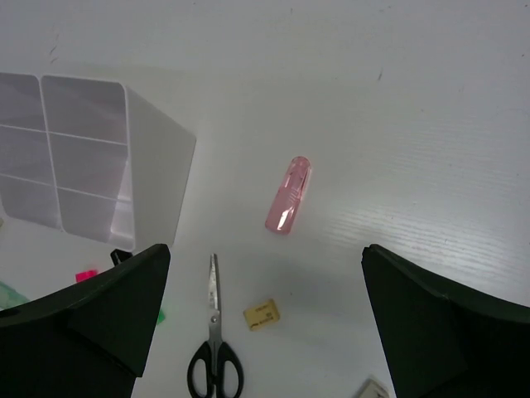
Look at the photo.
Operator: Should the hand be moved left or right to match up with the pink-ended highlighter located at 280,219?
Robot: right
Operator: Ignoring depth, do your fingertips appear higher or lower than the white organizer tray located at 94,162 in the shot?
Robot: lower
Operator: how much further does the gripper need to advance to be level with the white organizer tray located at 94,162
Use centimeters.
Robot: 19.4 cm
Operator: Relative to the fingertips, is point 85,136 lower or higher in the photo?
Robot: higher
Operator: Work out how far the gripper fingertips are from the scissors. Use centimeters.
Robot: 25.4 cm
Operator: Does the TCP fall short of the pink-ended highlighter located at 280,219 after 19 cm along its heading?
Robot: no
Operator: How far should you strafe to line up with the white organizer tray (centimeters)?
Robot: left by 19.3 cm
